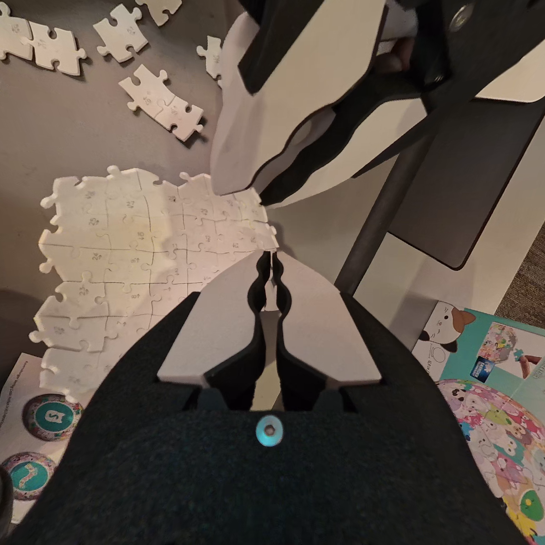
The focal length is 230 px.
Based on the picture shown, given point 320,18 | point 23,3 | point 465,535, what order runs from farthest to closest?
point 23,3, point 320,18, point 465,535

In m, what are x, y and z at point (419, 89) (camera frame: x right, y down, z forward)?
(0.058, -0.073, 0.091)

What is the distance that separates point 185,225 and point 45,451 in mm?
226

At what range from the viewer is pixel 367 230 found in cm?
21.5

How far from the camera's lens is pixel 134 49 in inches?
6.60

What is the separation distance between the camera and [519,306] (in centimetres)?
108.5

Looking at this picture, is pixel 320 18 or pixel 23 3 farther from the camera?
pixel 23 3

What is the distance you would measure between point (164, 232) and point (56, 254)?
0.202 ft

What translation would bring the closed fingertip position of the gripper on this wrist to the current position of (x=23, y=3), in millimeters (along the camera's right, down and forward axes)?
(-169, -173, 13)

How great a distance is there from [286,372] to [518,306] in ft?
5.066

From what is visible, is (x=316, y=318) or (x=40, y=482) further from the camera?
(x=40, y=482)

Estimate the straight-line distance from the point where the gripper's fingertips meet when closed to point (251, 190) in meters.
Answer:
0.040

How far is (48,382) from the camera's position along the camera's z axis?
109 millimetres

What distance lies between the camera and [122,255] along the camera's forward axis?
15.8 cm

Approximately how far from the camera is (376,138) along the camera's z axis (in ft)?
0.344

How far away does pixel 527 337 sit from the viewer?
15.8 cm

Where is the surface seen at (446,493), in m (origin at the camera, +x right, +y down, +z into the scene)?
(0.031, 0.040, 0.041)

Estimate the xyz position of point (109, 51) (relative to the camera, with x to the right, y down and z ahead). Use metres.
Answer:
(-0.117, -0.159, 0.165)

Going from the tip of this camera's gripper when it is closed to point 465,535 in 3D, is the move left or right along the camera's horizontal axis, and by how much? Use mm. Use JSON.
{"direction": "right", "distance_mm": 32}

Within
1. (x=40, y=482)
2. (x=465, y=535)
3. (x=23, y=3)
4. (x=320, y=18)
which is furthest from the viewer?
(x=40, y=482)

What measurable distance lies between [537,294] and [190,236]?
162.1 cm

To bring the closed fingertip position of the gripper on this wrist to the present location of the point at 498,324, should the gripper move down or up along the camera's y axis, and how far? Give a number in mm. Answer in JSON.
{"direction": "down", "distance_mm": 51}

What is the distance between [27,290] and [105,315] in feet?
0.285

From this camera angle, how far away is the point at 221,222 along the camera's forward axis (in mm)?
166

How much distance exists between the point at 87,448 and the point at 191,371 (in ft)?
0.082

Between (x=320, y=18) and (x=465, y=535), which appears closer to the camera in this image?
(x=465, y=535)

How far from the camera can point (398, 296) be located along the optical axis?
228 millimetres
